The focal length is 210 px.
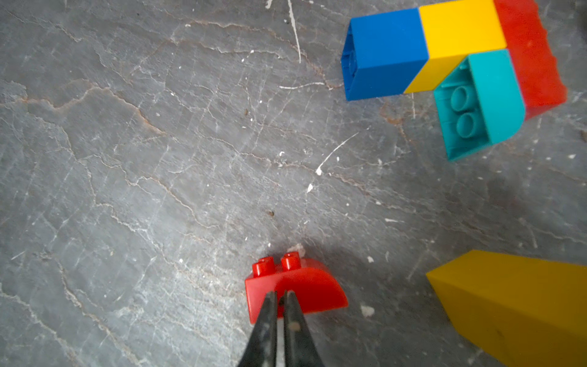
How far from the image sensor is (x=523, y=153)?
0.125 m

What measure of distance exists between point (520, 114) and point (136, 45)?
25.9 centimetres

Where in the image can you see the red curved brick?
(304, 283)

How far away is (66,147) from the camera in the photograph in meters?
0.163

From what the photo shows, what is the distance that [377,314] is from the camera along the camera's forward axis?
0.392ft

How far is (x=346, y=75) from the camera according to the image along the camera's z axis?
0.472 feet

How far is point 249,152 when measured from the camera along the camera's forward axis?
0.145 metres

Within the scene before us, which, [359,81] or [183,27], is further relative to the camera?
[183,27]

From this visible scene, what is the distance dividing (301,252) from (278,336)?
6.6 centimetres

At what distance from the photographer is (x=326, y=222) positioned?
131 mm

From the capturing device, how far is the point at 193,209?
142mm

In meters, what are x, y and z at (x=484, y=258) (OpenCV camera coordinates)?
(0.105, 0.036, 0.106)

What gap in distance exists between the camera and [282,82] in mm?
151

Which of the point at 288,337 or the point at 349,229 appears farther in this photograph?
the point at 349,229

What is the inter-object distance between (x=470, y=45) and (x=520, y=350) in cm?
12.8

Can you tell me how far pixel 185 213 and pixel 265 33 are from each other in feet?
0.457

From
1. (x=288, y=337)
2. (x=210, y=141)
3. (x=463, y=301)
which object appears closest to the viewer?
(x=288, y=337)

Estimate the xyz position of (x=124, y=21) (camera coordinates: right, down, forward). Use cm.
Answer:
(-13.7, -13.1, 17.8)
